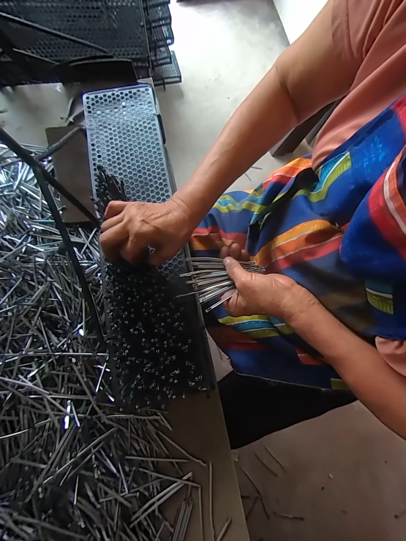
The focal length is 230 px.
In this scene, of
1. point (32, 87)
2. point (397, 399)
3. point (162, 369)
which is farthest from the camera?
point (32, 87)

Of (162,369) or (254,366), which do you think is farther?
(254,366)

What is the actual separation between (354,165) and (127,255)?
0.888ft

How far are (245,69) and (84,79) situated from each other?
1.109m

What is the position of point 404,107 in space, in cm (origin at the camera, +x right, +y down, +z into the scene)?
(15.0, -12.1, 17.1)

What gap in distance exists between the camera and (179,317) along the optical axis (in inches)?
13.12

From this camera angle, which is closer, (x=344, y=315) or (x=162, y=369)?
(x=344, y=315)

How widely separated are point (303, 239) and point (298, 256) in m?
0.022

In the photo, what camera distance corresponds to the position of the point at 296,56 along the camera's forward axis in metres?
0.261

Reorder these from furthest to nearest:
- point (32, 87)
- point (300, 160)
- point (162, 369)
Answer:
point (32, 87) > point (300, 160) > point (162, 369)

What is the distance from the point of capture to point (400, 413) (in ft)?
0.795

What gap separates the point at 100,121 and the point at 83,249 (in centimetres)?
26.3

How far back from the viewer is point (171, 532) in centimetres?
36.4

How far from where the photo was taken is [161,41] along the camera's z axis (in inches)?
41.11

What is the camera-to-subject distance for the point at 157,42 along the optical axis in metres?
1.039

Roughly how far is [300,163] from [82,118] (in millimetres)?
523

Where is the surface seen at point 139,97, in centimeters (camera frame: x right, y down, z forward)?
(-13.3, -36.3, 48.2)

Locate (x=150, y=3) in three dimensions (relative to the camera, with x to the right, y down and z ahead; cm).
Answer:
(-20.5, -104.4, 89.7)

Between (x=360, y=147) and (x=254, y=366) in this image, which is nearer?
(x=360, y=147)

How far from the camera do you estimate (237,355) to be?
0.494 metres

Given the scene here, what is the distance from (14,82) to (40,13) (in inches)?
7.04

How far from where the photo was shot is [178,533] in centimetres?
36.5

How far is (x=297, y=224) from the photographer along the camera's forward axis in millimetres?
308
